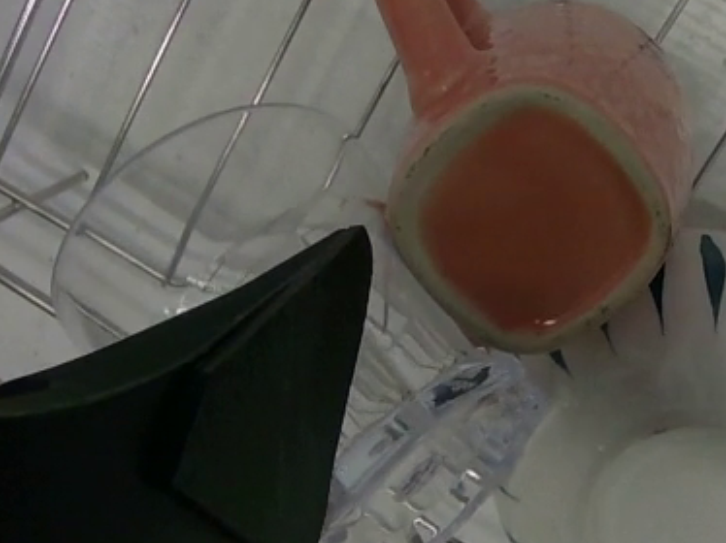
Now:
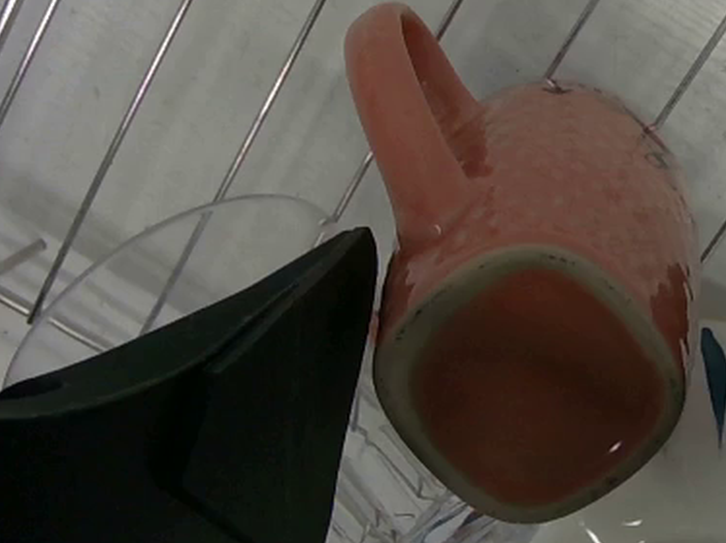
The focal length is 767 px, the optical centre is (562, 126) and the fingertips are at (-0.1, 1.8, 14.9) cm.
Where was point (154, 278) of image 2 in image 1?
[184, 206]
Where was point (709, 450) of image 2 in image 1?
[706, 334]
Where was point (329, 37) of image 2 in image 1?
out of view
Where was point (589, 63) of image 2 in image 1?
out of view
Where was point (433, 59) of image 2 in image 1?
out of view
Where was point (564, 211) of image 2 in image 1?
[560, 67]
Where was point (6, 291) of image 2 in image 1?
[52, 210]
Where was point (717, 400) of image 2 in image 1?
[713, 292]
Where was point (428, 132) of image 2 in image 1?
[438, 11]
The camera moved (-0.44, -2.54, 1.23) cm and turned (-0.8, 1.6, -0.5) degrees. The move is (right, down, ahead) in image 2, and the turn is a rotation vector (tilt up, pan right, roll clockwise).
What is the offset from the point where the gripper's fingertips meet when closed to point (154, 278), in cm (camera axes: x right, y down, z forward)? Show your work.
Same point in image 1: (184, 206)
Lens distortion: small
Without the rotation = (184, 206) rotated by (0.8, -1.6, 0.5) degrees = (157, 193)
Shift in y = 193 - 278 = -85 px
Pixels from centre = 193 - 126 = 67 px
Depth = (focal length * move down - pixels from centre * move ahead) / shift = (767 * (-2.54) - 67 * 1.23) / (-85) = (-1948.18 - 82.41) / (-85) = -2030.59 / (-85) = 23.9 cm
Right of the camera ≈ -12.9 cm
Down from the camera ≈ 4.8 cm
From the fingertips = (right, down, depth) - fingertips = (-12.9, 4.8, 23.9) - (-0.1, 1.8, 14.9) = (-12.8, 3.0, 9.0) cm
Is that point where the fingertips would close? no
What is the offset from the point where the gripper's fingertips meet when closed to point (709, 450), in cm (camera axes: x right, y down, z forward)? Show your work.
Same point in image 1: (706, 334)
Lens distortion: small
Without the rotation = (706, 334) rotated by (0.8, -1.6, 0.5) degrees = (682, 323)
Shift in y = 323 - 450 = -127 px
Pixels from centre = 323 - 126 = 197 px
Depth = (focal length * move down - pixels from centre * move ahead) / shift = (767 * (-2.54) - 197 * 1.23) / (-127) = (-1948.18 - 242.31) / (-127) = -2190.49 / (-127) = 17.2 cm
Right of the camera = (x - centre x) * depth / focal length = (709 - 562) * 17.2 / 767 = 3.3 cm
Down from the camera = (y - centre y) * depth / focal length = (450 - 126) * 17.2 / 767 = 7.3 cm
From the fingertips = (right, down, depth) - fingertips = (3.3, 7.3, 17.2) - (-0.1, 1.8, 14.9) = (3.4, 5.5, 2.3) cm
Is that point where the fingertips would close? no
